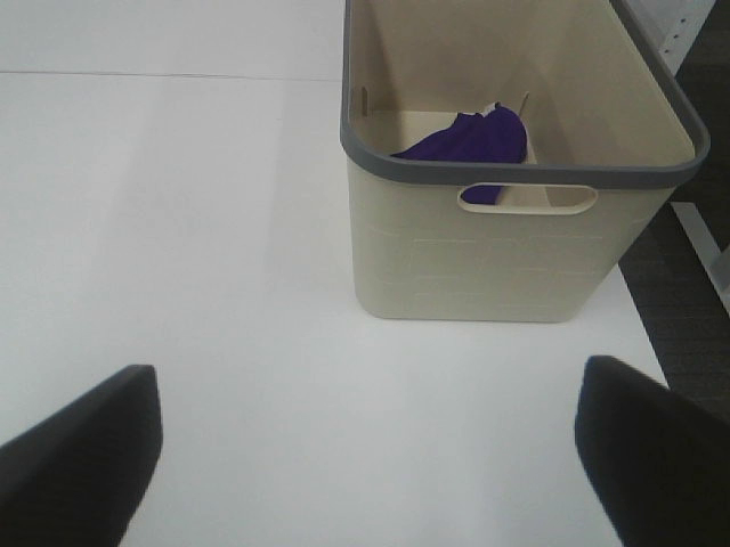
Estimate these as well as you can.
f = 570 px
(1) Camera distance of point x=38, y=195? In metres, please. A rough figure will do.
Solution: 0.61 metres
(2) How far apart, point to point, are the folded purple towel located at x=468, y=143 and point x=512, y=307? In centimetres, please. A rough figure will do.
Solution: 21 centimetres
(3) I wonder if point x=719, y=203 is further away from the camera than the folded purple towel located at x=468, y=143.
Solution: yes
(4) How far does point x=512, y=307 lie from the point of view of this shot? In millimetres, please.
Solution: 515 millimetres
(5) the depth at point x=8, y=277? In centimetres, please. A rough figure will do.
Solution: 55 centimetres
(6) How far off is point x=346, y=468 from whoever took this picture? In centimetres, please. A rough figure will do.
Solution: 45 centimetres
